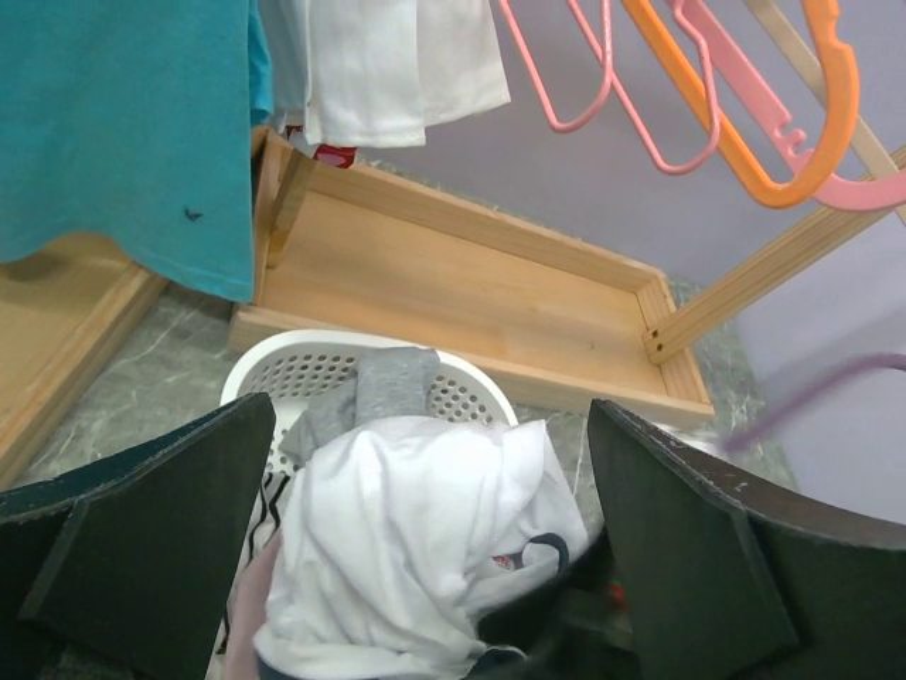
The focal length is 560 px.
After going 300 millimetres forward, am I still short of the white cloth @ (370, 71)? No
Report fingertip-to-grey garment @ (388, 386) range. Tell me briefly. Close to 248 millimetres.
Relative to the gripper, how far over to the left or right is the white cloth @ (370, 71)? Tell me briefly. Just about 36 millimetres left.
